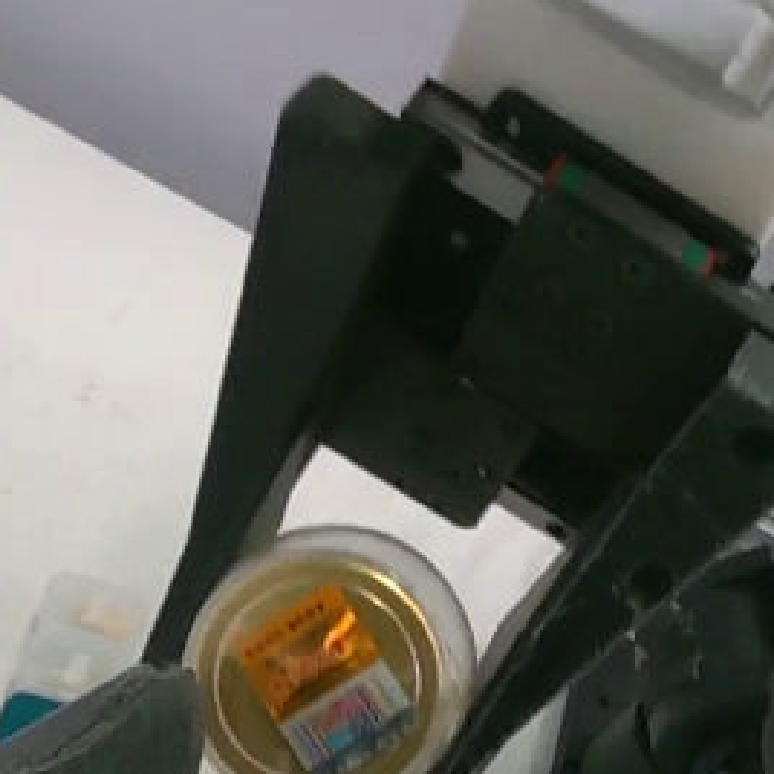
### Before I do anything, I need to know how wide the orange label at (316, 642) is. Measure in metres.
Around 0.013 meters.

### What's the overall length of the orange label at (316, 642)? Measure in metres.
Around 0.019 meters.

